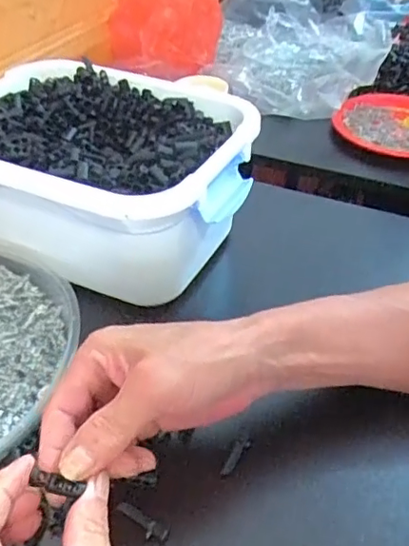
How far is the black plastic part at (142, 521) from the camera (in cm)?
31.6
